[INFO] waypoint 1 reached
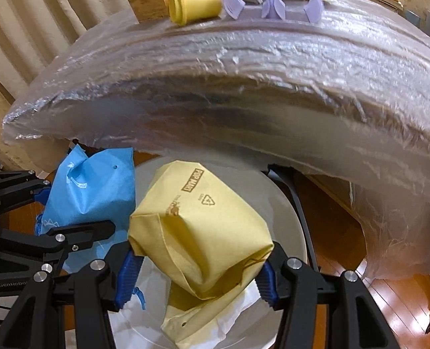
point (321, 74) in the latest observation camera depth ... 0.081 m.
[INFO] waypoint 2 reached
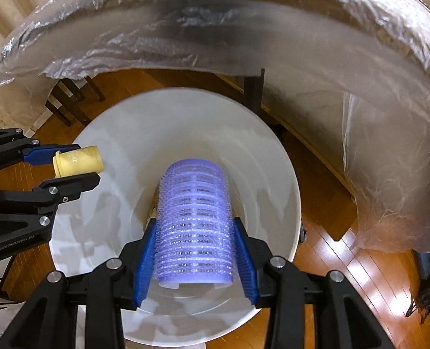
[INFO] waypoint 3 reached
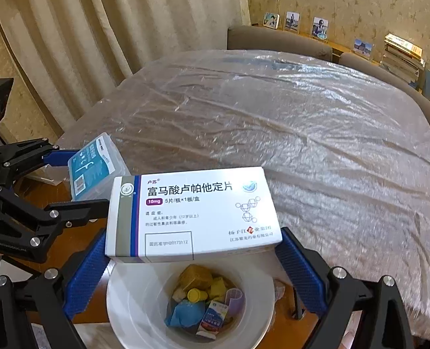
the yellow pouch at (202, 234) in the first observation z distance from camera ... 0.081 m.
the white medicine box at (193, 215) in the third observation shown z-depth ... 0.105 m.
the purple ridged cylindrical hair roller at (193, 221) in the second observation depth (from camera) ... 0.097 m.
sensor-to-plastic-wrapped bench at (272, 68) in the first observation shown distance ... 0.087 m.
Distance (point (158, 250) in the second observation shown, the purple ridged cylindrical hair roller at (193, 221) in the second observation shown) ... 0.023 m.
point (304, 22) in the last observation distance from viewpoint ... 1.032 m.
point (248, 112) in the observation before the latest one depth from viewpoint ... 0.192 m.
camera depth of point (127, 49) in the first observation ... 0.141 m.
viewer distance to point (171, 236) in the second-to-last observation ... 0.092 m.
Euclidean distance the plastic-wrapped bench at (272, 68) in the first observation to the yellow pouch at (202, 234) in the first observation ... 0.083 m.
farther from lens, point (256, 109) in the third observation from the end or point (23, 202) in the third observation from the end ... Point (23, 202) in the third observation from the end.
